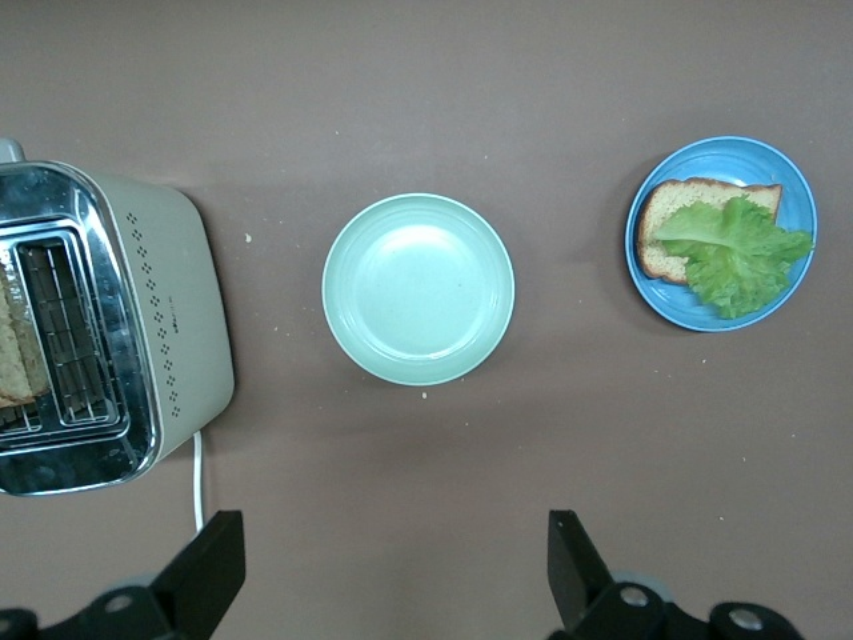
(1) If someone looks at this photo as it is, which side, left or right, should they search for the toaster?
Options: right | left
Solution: left
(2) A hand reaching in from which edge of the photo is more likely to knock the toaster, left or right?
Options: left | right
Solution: left
